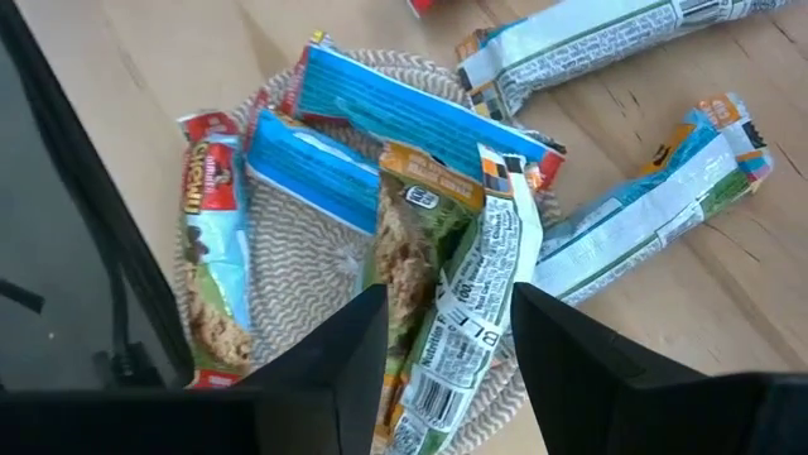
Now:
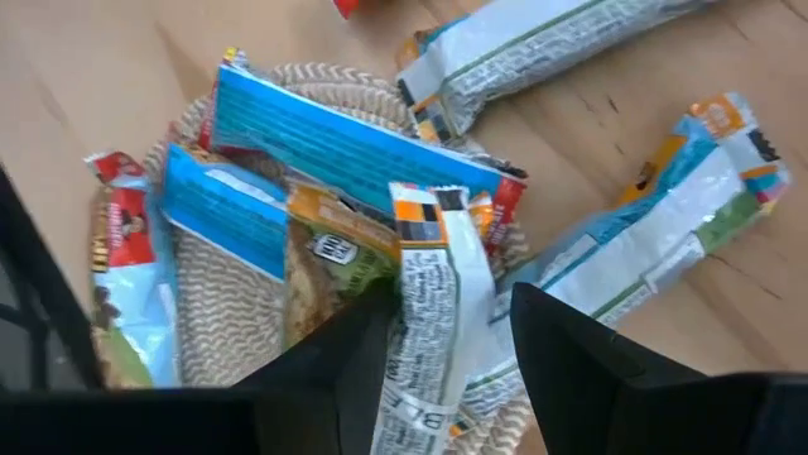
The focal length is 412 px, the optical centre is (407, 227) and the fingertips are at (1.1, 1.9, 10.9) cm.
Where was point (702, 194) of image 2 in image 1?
[705, 170]
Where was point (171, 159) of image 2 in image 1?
[261, 121]
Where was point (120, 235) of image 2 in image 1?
[213, 183]
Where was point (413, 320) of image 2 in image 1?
[487, 251]
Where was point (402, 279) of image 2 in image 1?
[484, 218]
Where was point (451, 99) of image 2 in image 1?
[506, 86]
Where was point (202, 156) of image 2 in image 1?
[288, 120]
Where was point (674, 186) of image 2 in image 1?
[684, 162]
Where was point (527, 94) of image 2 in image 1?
[565, 87]
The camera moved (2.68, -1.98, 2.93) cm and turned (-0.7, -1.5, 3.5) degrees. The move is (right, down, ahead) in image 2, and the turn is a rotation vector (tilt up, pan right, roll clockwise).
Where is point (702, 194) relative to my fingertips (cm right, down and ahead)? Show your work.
Match in image 1: (705, 170)
Lens distortion: small
Without the rotation = (705, 170) rotated by (0.7, 1.5, -3.5) degrees = (718, 145)
Disparity in y = 145 − 194 = -49 px
Pixels from centre = 145 − 227 = -82 px
Depth = (focal length × move down − pixels from centre × move ahead) ÷ disparity = (412 × (-1.98) − (-82) × 2.93) ÷ (-49) = (-815.76 − (-240.26)) ÷ (-49) = -575.5 ÷ (-49) = 11.7 cm
Right of the camera ≈ 8.5 cm
Down from the camera ≈ -1.0 cm
Offset = (right, down, depth) − fingertips = (8.5, -1.0, 11.7) − (1.1, 1.9, 10.9) = (7.4, -2.9, 0.8) cm
Is that point where the fingertips would close? no
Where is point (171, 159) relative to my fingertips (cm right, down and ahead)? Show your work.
Match in image 1: (261, 121)
Lens distortion: small
Without the rotation = (261, 121) rotated by (0.7, 1.5, -3.5) degrees = (266, 125)
Disparity in x = 266 − 171 = 95 px
Pixels from centre = 266 − 407 = -141 px
Depth = (focal length × move right − pixels from centre × move ahead) ÷ disparity = (412 × 2.68 − (-141) × 2.93) ÷ 95 = (1104.16 − (-413.13)) ÷ 95 = 1517.29 ÷ 95 = 16.0 cm
Right of the camera = (x − centre x) × depth ÷ focal length = (171 − 407) × 16.0 ÷ 412 = -9.2 cm
Down from the camera = (y − centre y) × depth ÷ focal length = (159 − 227) × 16.0 ÷ 412 = -2.6 cm
Offset = (right, down, depth) − fingertips = (-9.2, -2.6, 16.0) − (1.1, 1.9, 10.9) = (-10.3, -4.5, 5.1) cm
Is that point where the fingertips would close? no
